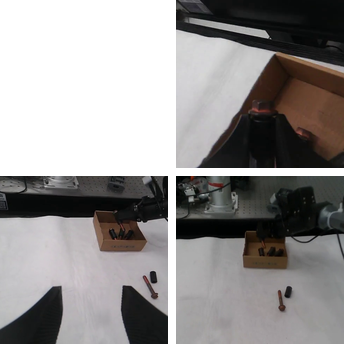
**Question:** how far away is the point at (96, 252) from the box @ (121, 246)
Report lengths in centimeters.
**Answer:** about 8.6 cm

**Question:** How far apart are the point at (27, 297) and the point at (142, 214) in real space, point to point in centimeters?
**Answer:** about 39.1 cm

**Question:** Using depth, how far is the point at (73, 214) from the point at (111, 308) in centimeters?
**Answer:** about 41.7 cm

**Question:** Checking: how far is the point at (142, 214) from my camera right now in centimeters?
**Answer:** about 49.8 cm

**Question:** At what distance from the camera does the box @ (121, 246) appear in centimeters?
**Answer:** about 56.8 cm

